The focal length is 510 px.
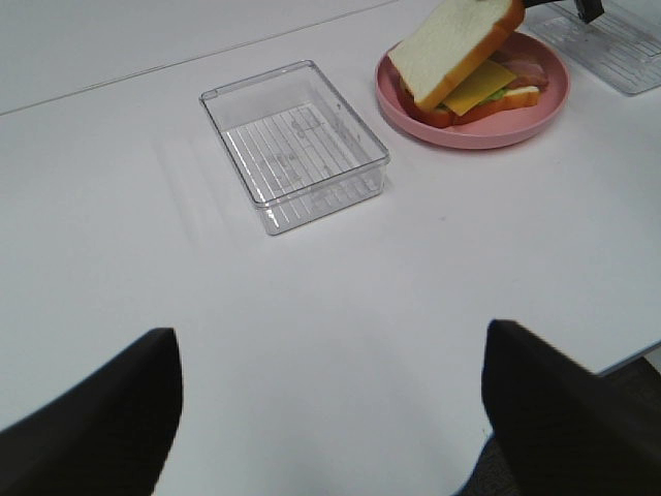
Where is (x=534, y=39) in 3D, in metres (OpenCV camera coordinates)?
(0.238, -0.215, 0.594)

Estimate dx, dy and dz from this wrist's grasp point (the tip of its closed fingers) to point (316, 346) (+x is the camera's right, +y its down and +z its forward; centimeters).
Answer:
(-0.9, 6.2, 27.5)

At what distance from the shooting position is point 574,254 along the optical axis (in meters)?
0.44

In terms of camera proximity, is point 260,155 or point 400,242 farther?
point 260,155

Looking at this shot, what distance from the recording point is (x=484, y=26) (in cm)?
49.1

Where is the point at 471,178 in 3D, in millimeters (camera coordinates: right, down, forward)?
(141, -47, 506)

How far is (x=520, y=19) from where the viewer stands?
478 mm

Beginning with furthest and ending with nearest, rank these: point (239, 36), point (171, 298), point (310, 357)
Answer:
point (239, 36) > point (171, 298) > point (310, 357)

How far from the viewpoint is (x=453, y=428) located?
0.35m

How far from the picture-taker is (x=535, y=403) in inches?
3.75

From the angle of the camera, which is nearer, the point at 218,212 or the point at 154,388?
the point at 154,388

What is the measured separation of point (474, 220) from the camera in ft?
1.54

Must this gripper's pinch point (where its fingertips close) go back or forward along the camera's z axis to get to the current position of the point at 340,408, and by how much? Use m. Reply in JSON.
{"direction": "forward", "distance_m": 0.242}

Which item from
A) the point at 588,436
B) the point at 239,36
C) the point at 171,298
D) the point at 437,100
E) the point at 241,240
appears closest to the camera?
the point at 588,436

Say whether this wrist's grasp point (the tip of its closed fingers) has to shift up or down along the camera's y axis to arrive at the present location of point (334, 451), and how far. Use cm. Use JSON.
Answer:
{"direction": "down", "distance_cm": 12.0}

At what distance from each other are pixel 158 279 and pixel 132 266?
0.03 metres

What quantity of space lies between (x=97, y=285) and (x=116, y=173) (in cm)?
14.7

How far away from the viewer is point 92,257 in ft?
1.55

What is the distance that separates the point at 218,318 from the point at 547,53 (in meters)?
0.46

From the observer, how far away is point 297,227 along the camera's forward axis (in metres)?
0.48

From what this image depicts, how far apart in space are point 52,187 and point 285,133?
252 mm

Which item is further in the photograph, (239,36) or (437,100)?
(239,36)

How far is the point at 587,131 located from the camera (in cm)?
53.9

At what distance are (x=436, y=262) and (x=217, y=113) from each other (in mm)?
295

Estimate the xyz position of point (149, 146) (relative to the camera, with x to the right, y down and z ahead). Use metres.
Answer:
(-0.201, -0.089, 0.574)

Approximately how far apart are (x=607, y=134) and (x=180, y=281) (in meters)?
0.45

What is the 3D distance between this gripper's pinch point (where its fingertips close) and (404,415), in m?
0.26
